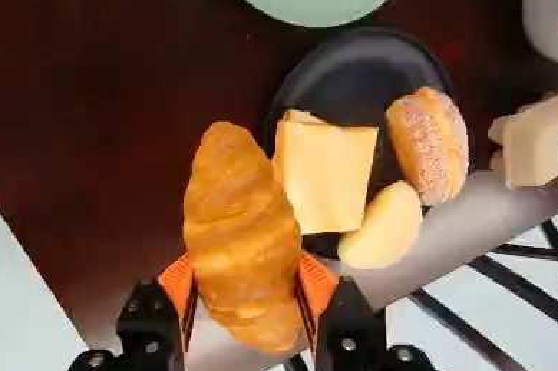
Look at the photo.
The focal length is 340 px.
Question: If pixels are streamed from the bottom row upward, does the pale roll arrive before the sprinkled bun?
Answer: yes

Question: Someone meant to say 'the right one' of the croissant and the pale roll, as the camera sees them, but said 'the left one' by mistake. Which did they intend, the croissant or the pale roll?
Answer: the pale roll

Question: Suppose the pale roll moved straight down the image without any sideways drift. Would it end up in the right half of the frame?
Answer: yes

Question: If the sprinkled bun started tipping sideways toward the croissant, which side of the sprinkled bun, right or left as the camera sees it, would need a brace?
Answer: left

Question: Suppose a sound pulse were emitted from the camera. Which would it hit sooner, the croissant or the pale roll?
Answer: the croissant

Question: If I tell someone to run a cable straight from the camera to one object, which needs more cable, the pale roll or the croissant?
Answer: the pale roll

